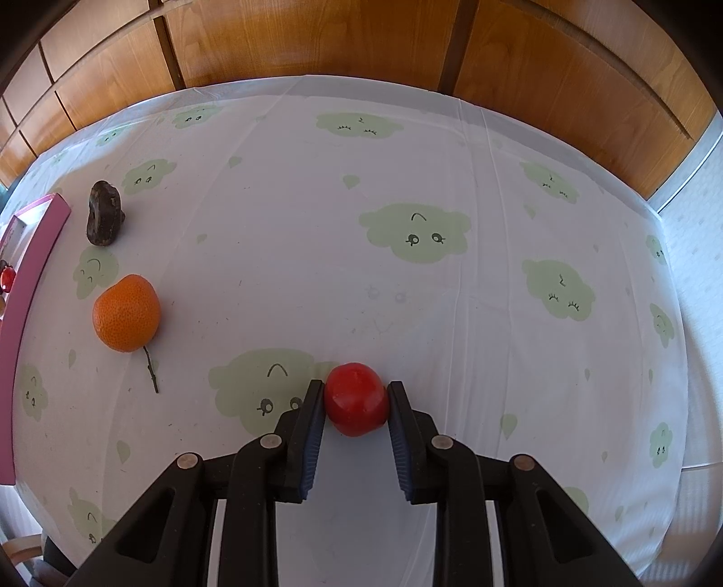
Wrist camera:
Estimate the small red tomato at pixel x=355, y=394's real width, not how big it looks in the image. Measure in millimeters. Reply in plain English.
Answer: In reality, the small red tomato at pixel x=355, y=394 is 26 millimeters wide.
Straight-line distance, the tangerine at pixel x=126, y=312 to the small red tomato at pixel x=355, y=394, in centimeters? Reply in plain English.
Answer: Between the tangerine at pixel x=126, y=312 and the small red tomato at pixel x=355, y=394, the distance is 11.6 centimeters.
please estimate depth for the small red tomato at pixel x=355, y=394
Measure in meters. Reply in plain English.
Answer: The camera sees the small red tomato at pixel x=355, y=394 at a depth of 0.107 meters.
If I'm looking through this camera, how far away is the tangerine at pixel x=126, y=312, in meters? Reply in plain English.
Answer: The range from the camera to the tangerine at pixel x=126, y=312 is 0.101 meters.
